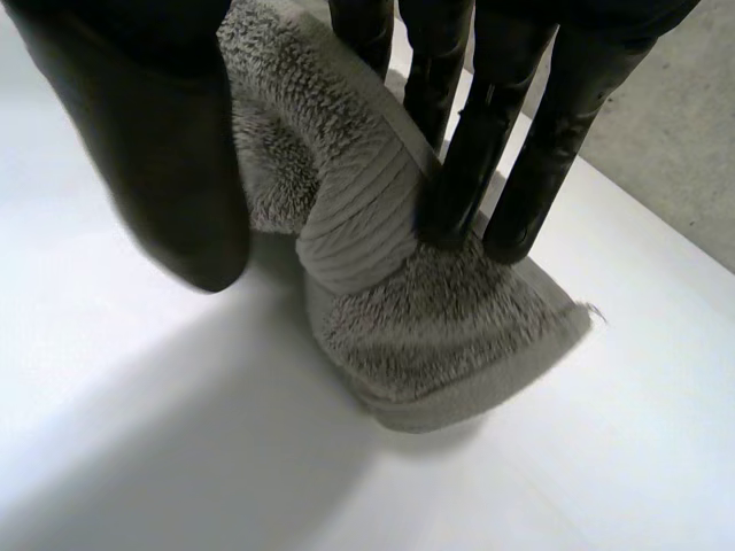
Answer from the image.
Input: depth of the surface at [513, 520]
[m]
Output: 0.203
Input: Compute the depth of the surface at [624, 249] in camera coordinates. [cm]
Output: 46.8
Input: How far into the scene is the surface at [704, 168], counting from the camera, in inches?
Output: 22.3
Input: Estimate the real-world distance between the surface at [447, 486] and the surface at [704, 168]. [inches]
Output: 22.9
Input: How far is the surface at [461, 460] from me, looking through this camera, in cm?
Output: 21.1
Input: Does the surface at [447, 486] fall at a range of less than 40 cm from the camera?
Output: yes
